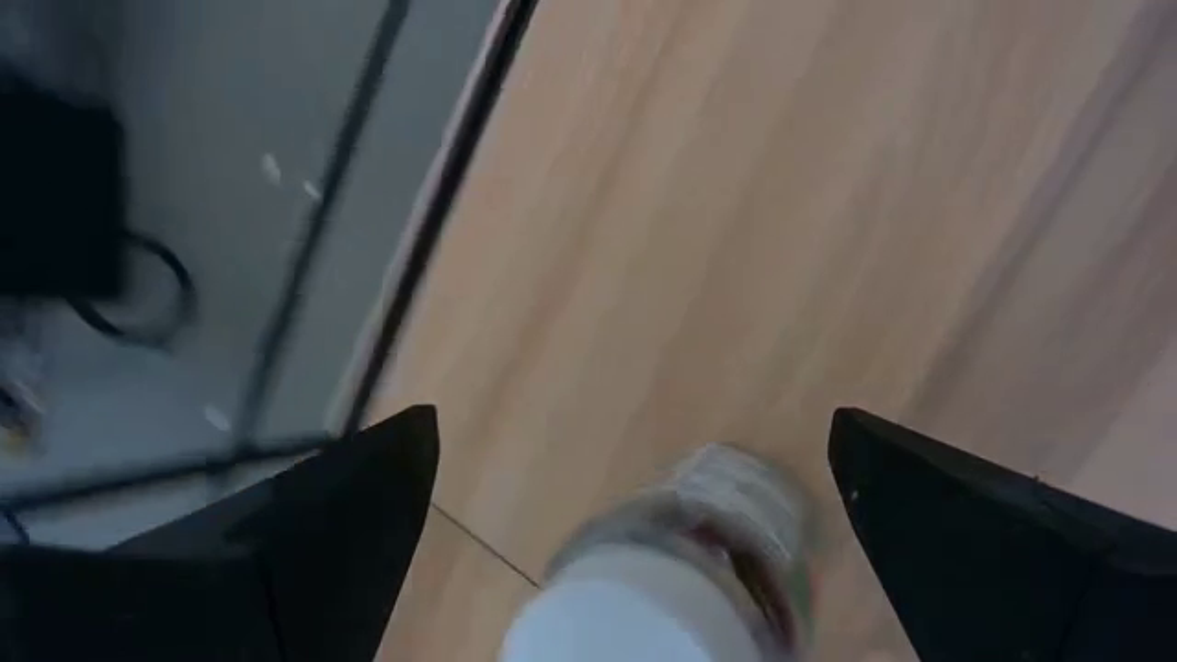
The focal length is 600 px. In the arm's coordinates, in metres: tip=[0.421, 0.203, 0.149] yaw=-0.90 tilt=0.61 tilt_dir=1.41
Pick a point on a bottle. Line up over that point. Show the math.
Bottle: pixel (633, 580)
Where the gripper would land: (755, 416)
Offset right in the picture ≈ -0.007 m
Offset up in the picture ≈ -0.028 m
Picture right, in the arm's axes = (cos(yaw), sin(yaw)) = (cos(-0.90), sin(-0.90)) = (0.622, -0.783)
Picture up, in the arm's axes = (-sin(yaw), cos(yaw)) = (0.783, 0.622)
Move = offset right * picture right + offset up * picture up = -0.007 * (0.622, -0.783) + (-0.028) * (0.783, 0.622) = (-0.026, -0.012) m
Target = tip + move = (0.421, 0.203) + (-0.026, -0.012) = (0.395, 0.191) m
Distance to move = sqrt((-0.026)^2 + (-0.012)^2) = 0.029 m
Lined up before moving (within 0.02 m)? 0.029 >= 0.02, so no
